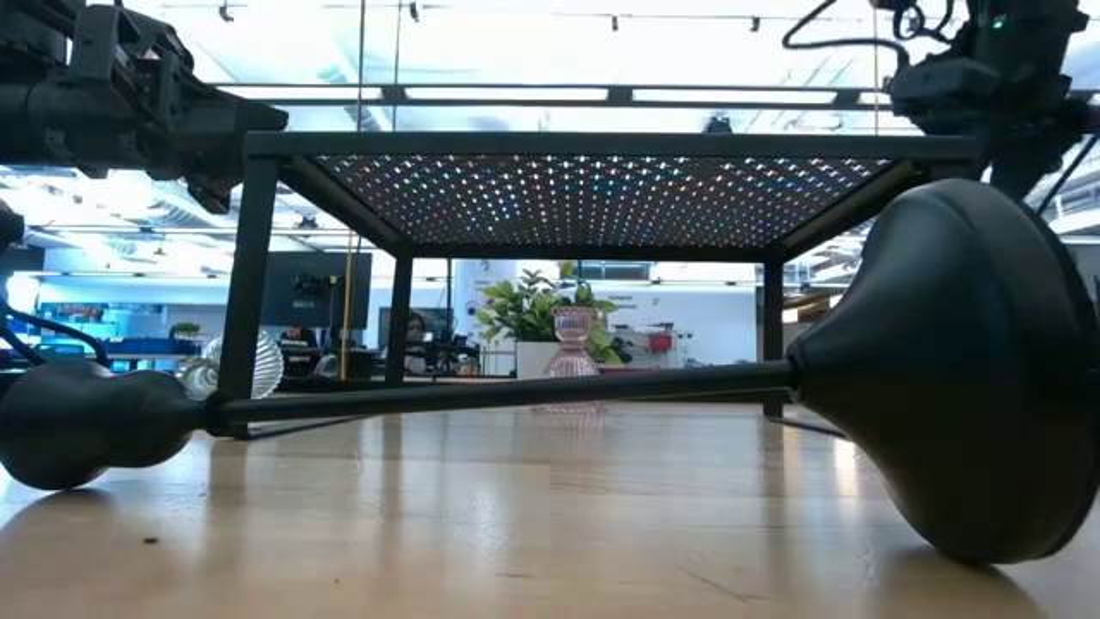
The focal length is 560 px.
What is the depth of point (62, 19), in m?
0.40
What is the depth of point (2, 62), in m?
0.38
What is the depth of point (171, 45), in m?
0.42
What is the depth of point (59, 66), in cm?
40.2
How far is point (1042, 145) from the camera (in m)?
0.43
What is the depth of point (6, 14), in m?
0.37
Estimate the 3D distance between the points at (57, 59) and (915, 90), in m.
0.60
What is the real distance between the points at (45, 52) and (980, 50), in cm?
66.3
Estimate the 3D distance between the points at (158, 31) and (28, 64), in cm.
8.7
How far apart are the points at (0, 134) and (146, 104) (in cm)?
10.2
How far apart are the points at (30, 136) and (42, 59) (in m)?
0.07
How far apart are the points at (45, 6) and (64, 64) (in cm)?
3.7
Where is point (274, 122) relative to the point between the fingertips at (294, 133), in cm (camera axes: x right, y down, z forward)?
-0.3, 0.1, -2.6
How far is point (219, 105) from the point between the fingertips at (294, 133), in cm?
5.2
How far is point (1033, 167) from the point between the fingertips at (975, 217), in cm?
5.4
